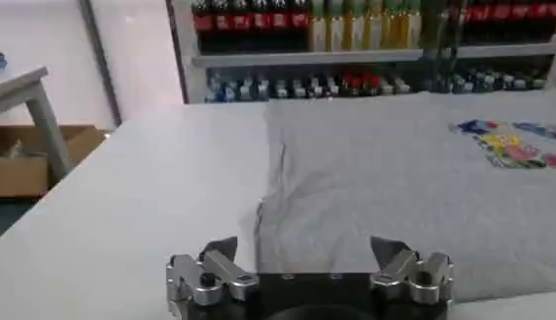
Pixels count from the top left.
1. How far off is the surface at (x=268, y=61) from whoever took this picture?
125.4 cm
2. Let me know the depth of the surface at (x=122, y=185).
36.1 cm
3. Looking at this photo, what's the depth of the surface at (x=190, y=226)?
29.7 cm
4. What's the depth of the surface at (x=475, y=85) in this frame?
134.6 cm
